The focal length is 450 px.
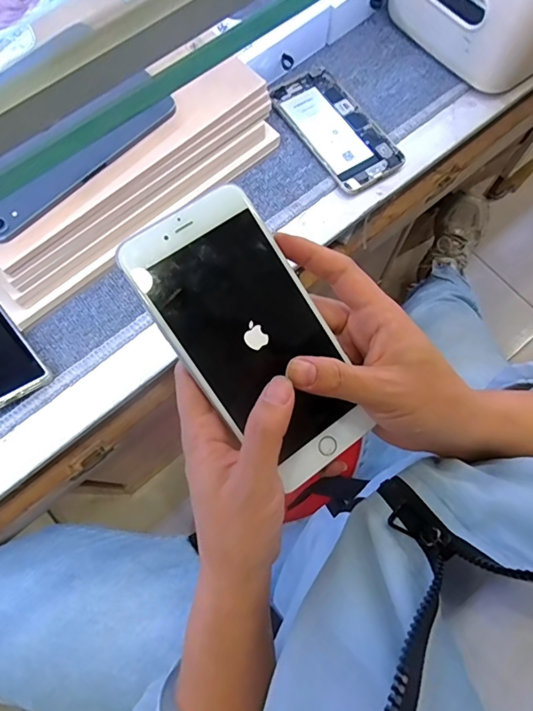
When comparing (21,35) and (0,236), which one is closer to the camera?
(0,236)

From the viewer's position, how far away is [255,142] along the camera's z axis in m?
0.452

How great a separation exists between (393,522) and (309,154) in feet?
1.267

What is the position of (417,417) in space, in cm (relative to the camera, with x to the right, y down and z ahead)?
(7.6, 3.1, 22.9)

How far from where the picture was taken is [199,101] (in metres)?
0.397

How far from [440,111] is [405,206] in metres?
0.105

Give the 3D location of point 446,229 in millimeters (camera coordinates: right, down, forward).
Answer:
(386, -271, 971)

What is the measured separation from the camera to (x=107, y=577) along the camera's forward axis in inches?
16.19

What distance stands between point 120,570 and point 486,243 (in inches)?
54.48

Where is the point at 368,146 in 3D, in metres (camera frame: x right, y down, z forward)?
(0.107, -0.219, 0.475)

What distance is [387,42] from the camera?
1.718 ft

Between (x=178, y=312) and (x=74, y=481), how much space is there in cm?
32.3

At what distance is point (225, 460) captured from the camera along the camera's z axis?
0.742ft

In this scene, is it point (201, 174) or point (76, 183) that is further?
point (201, 174)

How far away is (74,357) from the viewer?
1.351 feet

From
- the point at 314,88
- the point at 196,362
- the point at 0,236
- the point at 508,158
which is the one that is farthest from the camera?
the point at 508,158

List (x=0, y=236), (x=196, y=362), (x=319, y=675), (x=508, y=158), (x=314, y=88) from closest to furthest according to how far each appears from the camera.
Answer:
1. (x=319, y=675)
2. (x=196, y=362)
3. (x=0, y=236)
4. (x=314, y=88)
5. (x=508, y=158)

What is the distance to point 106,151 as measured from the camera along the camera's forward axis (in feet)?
1.232

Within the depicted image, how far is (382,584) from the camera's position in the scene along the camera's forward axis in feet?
0.657

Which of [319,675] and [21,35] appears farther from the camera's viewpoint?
[21,35]

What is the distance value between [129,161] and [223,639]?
35.8cm

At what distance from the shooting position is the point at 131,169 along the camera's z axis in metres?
0.385

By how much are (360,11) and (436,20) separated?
91 millimetres
